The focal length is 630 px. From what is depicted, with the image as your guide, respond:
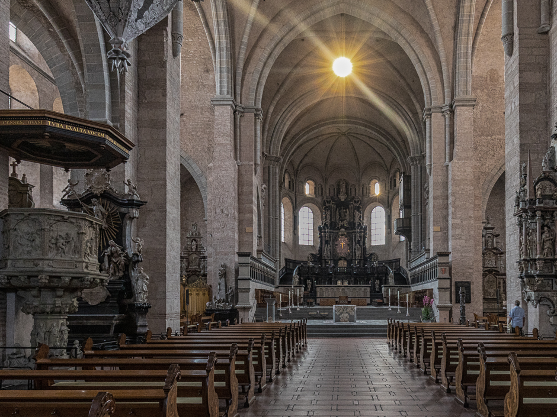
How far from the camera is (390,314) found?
2742 centimetres

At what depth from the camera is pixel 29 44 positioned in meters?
21.9

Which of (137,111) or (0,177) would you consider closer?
(0,177)

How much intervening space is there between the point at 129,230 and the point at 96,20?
480cm

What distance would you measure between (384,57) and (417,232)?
10.5 m

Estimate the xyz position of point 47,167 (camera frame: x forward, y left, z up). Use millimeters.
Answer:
(21330, 7528, 1332)

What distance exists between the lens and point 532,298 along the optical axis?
40.3 feet

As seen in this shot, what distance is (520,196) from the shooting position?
12784 mm

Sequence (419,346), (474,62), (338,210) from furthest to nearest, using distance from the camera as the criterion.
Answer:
1. (338,210)
2. (474,62)
3. (419,346)

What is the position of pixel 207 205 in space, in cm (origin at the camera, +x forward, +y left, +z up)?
(2635, 292, 12)

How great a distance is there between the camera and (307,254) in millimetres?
49560

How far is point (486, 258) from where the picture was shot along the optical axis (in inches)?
1038

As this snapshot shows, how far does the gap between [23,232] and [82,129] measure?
1645mm

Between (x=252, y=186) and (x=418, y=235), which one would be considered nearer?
(x=252, y=186)

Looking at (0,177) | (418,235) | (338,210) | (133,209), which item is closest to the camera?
(0,177)

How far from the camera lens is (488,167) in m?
25.9

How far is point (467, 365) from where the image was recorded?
7.45m

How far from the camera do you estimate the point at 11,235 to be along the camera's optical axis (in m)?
9.18

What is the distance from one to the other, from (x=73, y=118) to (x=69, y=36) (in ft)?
28.4

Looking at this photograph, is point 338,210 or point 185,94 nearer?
point 185,94

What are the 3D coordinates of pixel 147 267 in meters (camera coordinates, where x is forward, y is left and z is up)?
(15.10, 3.06, -1.40)

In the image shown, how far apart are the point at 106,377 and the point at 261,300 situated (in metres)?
23.3

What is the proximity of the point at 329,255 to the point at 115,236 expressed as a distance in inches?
1235
